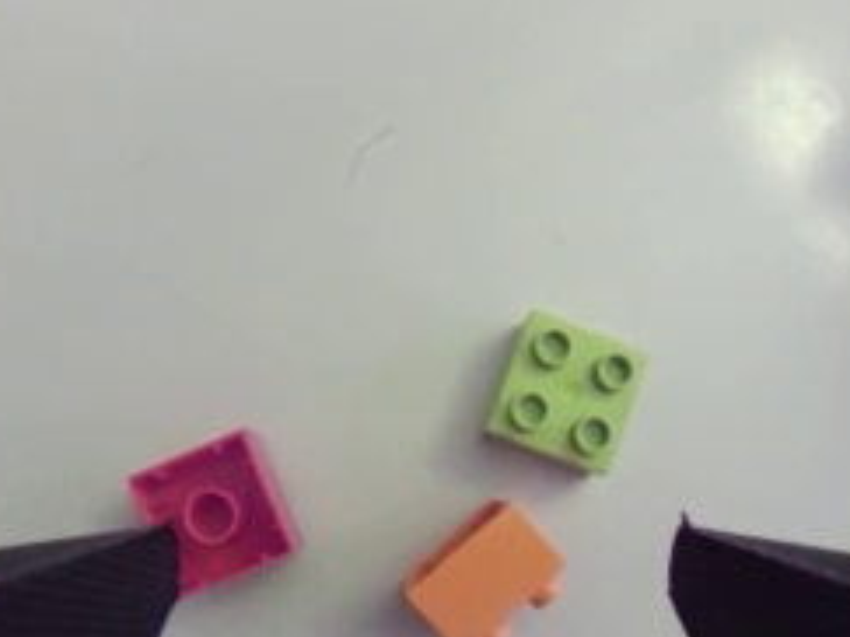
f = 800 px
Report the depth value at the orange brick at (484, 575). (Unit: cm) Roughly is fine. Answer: 17 centimetres or so.
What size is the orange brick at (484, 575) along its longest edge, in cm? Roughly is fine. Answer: 3 centimetres.
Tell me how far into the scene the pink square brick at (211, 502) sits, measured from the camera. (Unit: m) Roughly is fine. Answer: Depth: 0.18 metres.
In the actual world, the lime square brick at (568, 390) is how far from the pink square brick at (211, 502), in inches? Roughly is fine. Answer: My estimate is 3 inches.
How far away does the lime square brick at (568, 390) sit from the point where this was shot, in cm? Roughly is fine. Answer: Close to 19 centimetres.
